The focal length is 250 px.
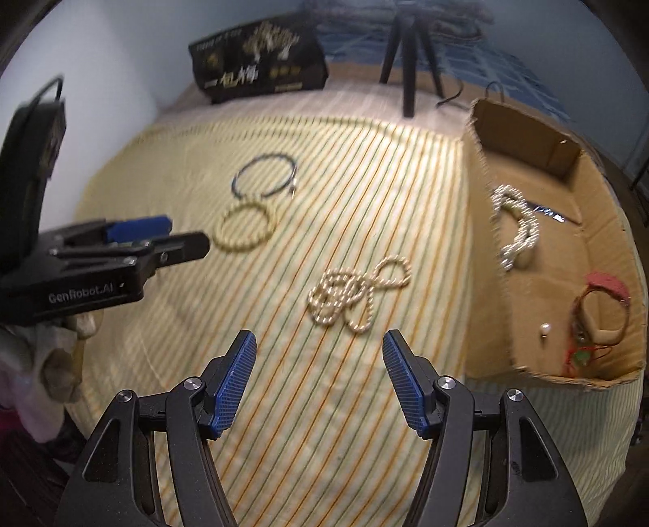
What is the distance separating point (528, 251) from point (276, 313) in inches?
8.37

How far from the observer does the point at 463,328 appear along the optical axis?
0.480 ft

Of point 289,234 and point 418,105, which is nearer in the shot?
point 289,234

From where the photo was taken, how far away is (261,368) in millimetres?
156

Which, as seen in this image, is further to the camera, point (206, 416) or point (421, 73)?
point (421, 73)

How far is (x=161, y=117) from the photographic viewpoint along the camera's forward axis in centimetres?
41.1

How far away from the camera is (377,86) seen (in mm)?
321

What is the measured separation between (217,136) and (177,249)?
0.253 meters

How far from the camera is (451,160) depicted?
217mm

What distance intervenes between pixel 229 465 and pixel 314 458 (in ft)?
0.202

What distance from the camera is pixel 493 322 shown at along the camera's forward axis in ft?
0.328

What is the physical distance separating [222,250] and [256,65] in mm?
340

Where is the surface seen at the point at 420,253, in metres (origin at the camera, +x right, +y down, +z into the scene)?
(0.075, -0.012, 0.175)

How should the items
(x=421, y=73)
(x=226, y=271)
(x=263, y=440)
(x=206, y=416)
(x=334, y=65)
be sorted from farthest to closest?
(x=334, y=65), (x=421, y=73), (x=226, y=271), (x=263, y=440), (x=206, y=416)

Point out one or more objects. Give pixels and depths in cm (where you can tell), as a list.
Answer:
- blurred pearl necklace [357,294]
- cardboard box [486,284]: 11.7 cm

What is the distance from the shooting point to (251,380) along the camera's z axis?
153 mm

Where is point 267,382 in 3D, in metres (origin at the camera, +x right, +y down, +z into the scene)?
(-0.034, 0.075, 0.151)

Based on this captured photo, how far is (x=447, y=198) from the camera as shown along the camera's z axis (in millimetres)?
194
